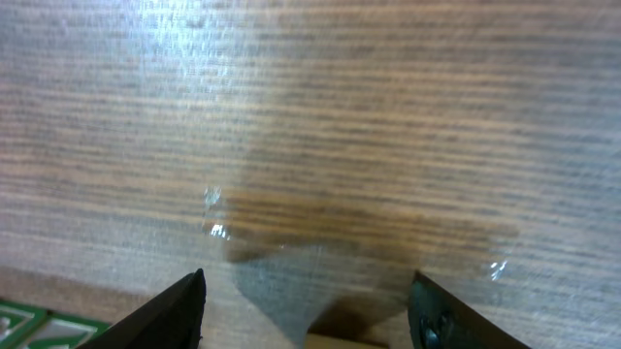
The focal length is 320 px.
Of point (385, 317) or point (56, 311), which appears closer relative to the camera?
point (385, 317)

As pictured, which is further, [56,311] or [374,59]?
[56,311]

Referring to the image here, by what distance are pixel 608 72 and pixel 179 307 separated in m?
0.112

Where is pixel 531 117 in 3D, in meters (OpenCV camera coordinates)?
(0.054, -0.013, 0.075)

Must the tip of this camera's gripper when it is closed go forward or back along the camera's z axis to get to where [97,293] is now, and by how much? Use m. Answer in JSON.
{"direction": "forward", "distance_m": 0.030}

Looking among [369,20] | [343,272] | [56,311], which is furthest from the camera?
[56,311]

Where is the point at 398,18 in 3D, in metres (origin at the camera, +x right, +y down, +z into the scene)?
(0.021, -0.036, 0.073)

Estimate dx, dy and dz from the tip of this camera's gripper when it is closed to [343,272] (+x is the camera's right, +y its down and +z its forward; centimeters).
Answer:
(1.2, -0.3, 0.5)

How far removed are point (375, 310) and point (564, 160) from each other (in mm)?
68

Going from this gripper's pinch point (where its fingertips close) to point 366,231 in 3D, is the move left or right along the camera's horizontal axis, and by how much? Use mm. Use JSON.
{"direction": "right", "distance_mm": 18}

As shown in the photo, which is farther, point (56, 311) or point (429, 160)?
point (56, 311)

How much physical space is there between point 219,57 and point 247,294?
0.078m

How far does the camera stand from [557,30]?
68mm

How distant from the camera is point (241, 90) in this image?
86 millimetres

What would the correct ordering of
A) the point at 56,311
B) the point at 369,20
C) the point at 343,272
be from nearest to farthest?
1. the point at 369,20
2. the point at 343,272
3. the point at 56,311

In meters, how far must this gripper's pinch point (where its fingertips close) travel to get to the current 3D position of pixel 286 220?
0.021

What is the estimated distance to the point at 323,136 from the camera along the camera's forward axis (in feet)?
0.282

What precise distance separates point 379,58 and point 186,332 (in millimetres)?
85

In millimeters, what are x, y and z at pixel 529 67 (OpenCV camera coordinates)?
(51, -24, 71)

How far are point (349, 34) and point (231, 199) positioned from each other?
58mm

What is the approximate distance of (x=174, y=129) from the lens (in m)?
0.094

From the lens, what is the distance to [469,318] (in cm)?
6.6

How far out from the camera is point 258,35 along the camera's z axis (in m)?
0.080

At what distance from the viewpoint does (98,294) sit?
12.4cm

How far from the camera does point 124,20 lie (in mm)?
86

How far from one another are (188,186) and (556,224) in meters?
0.105

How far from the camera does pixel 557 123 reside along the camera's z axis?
0.244 feet
